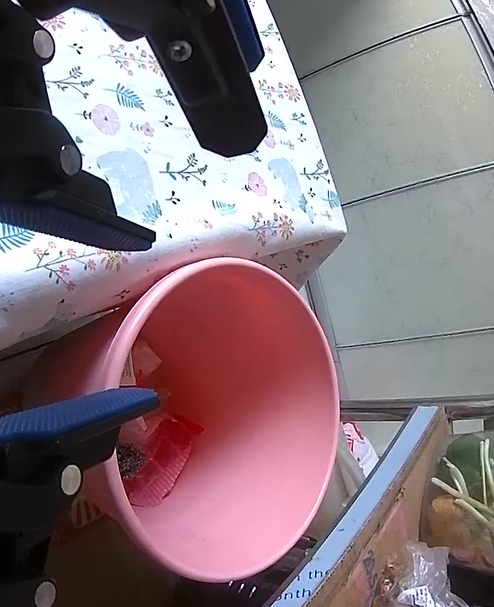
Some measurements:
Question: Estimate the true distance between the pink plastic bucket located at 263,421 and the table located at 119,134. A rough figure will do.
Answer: Roughly 27 centimeters.

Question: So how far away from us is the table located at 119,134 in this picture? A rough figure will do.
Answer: Roughly 23 centimeters.

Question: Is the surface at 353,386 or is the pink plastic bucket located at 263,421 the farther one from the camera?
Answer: The surface at 353,386.

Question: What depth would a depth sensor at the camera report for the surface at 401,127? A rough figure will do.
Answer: Roughly 90 centimeters.

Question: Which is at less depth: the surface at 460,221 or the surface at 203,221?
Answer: The surface at 203,221.

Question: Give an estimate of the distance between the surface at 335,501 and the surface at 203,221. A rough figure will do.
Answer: Roughly 49 centimeters.

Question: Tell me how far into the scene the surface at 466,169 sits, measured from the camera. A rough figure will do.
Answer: Roughly 83 centimeters.

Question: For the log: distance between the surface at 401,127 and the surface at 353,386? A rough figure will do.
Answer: Roughly 75 centimeters.

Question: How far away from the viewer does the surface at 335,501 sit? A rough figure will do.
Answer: Roughly 56 centimeters.

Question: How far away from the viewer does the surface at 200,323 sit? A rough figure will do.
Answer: Roughly 35 centimeters.

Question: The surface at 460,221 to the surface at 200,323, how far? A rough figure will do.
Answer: Roughly 80 centimeters.

